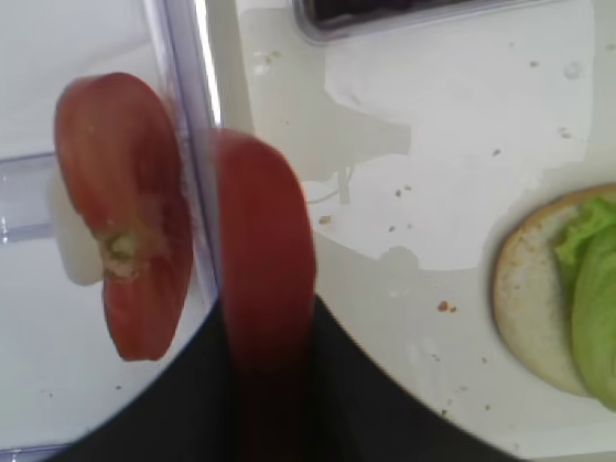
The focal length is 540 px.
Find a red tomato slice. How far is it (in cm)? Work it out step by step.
Location: (117, 150)
Edge pixels: (101, 77), (163, 354)
Span in the image = √((163 - 101)² + (354 - 77)²) = 284 px
Real span ≈ 9.2 cm
Distance = focal length · real span / span in the image = 540 · 9.2 / 284 = 17.5 cm
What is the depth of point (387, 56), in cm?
19.7
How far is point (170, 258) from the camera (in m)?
0.188
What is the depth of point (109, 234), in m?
0.161
